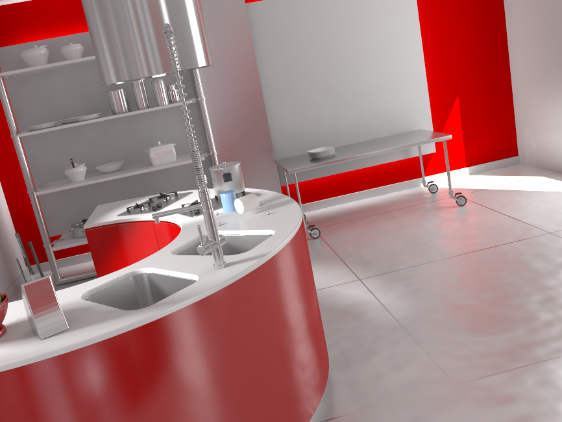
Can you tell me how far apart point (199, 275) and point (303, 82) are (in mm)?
3863

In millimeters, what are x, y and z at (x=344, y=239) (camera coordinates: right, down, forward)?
(564, 254, 5083)

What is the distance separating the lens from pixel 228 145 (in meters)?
5.61

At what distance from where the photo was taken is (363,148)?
544 centimetres

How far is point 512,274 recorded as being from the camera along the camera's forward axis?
375cm

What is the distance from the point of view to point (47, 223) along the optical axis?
5.55 metres

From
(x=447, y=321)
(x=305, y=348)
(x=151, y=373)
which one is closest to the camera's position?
(x=151, y=373)

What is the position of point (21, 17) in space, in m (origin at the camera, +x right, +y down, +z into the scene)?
(-2.45, -1.83, 5.40)

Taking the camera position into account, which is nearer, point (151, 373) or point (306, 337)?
point (151, 373)

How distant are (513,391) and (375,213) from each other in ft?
10.6

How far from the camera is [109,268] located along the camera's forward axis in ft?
11.5

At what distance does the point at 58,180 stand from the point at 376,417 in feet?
13.1

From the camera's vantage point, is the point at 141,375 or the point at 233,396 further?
the point at 233,396

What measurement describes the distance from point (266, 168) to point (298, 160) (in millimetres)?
424

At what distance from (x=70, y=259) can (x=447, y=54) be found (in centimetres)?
453

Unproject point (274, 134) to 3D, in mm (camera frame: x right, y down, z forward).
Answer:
(-68, -762, 5734)

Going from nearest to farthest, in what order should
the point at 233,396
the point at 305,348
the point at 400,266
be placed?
the point at 233,396 < the point at 305,348 < the point at 400,266

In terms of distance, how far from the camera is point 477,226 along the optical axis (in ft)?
15.6

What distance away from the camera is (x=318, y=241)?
517cm

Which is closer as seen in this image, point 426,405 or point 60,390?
point 60,390

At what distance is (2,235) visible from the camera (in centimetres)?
543

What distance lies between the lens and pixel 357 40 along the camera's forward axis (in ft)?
18.6

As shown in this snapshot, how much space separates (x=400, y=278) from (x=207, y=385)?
7.52ft
